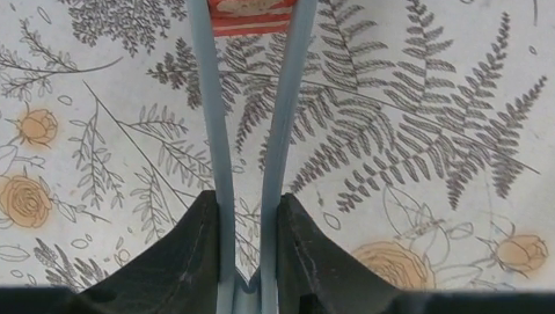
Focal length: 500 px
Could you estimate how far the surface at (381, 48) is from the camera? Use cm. ~19.9 centimeters.
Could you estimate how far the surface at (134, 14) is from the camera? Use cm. ~21.1 centimeters.
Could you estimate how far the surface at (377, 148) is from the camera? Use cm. ~20.9 centimeters.
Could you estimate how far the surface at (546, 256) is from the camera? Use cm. ~20.8 centimeters.
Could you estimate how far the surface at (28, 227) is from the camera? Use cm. ~24.4 centimeters.
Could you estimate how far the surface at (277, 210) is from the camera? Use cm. ~12.7 centimeters.
